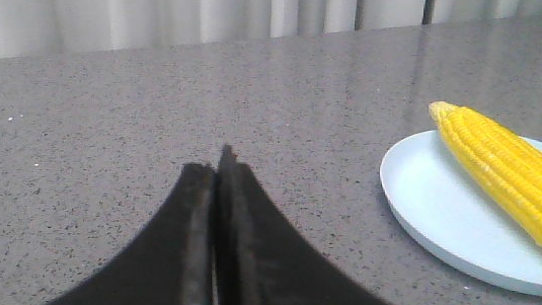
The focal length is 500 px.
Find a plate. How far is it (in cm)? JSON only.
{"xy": [437, 202], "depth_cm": 39.3}
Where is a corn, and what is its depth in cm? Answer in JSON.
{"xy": [497, 158], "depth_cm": 37.7}
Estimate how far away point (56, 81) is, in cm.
62.5
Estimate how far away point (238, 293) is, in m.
0.076
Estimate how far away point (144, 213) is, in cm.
39.4
